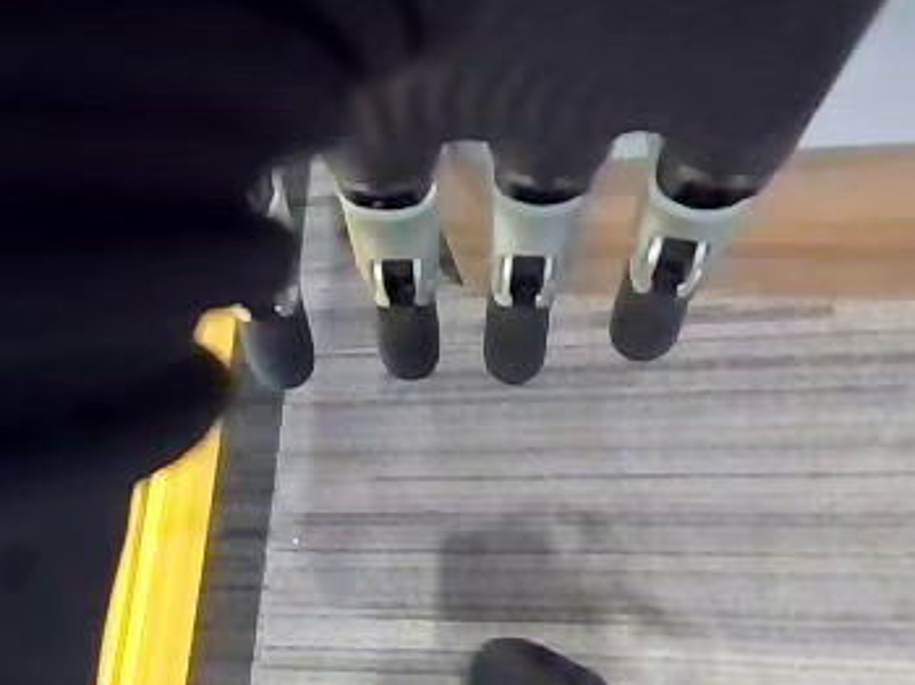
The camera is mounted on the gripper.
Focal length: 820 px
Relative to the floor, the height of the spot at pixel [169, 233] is 0.591 meters.
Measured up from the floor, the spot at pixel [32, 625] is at 0.583 meters.
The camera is 0.642 meters above the floor.
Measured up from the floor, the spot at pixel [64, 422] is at 0.590 meters.
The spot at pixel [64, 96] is 0.603 meters above the floor.
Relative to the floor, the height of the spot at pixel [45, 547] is 0.586 meters.
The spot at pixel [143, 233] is 0.593 meters above the floor.
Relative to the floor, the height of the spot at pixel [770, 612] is 0.000 meters.
